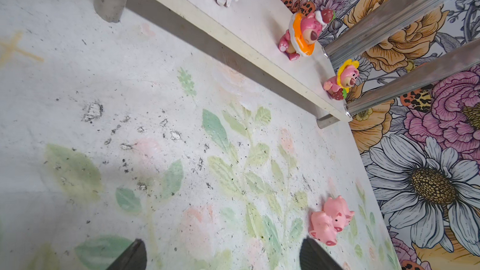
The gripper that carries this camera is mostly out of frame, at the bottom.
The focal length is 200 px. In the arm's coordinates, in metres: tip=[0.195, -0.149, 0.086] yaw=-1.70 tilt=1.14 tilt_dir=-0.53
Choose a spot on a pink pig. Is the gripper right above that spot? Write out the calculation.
Pink pig: at (323, 231)
Spot straight below the gripper: (152, 256)
Error right in the image ≈ 0.236 m
Error up in the image ≈ 0.030 m
Image right, in the arm's axes = (cos(yaw), sin(yaw)) = (cos(-1.70), sin(-1.70)) = (-0.129, -0.992)
Image up, in the arm's axes = (-sin(yaw), cos(yaw)) = (0.992, -0.129)
Move = error right × image right + error up × image up = 0.236 × (-0.129, -0.992) + 0.030 × (0.992, -0.129) = (-0.001, -0.238) m
New position = tip + move = (0.195, -0.149) + (-0.001, -0.238) = (0.194, -0.387) m
Distance to move = √((-0.001)² + (-0.238)²) = 0.238 m
Lined up (within 0.02 m)? 0.238 ≥ 0.02, so no
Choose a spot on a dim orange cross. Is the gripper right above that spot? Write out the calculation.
Dim orange cross: at (10, 47)
Spot straight below the gripper: (152, 256)
Error right in the image ≈ -0.120 m
Error up in the image ≈ 0.114 m
Image right, in the arm's axes = (cos(yaw), sin(yaw)) = (cos(-1.70), sin(-1.70)) = (-0.129, -0.992)
Image up, in the arm's axes = (-sin(yaw), cos(yaw)) = (0.992, -0.129)
Move = error right × image right + error up × image up = -0.120 × (-0.129, -0.992) + 0.114 × (0.992, -0.129) = (0.129, 0.104) m
New position = tip + move = (0.195, -0.149) + (0.129, 0.104) = (0.324, -0.045) m
Distance to move = √(0.129² + 0.104²) = 0.166 m
Lined up (within 0.02 m)? 0.166 ≥ 0.02, so no
